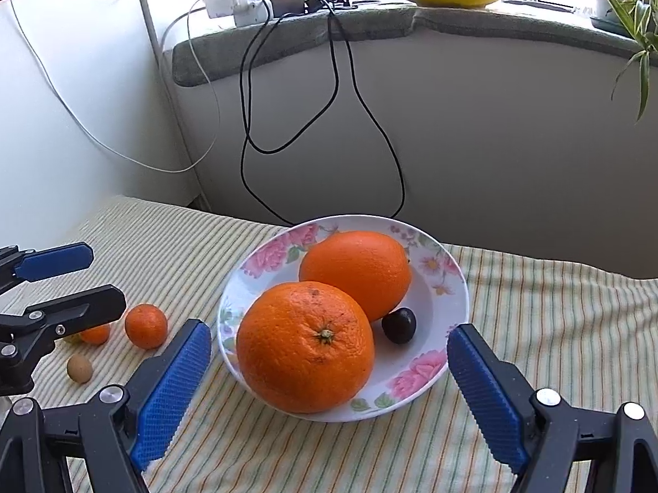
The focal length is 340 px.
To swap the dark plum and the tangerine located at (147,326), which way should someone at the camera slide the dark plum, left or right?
Left.
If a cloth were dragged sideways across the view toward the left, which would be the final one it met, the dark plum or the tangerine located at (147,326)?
The tangerine.
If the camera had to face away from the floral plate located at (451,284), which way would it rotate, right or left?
Left.
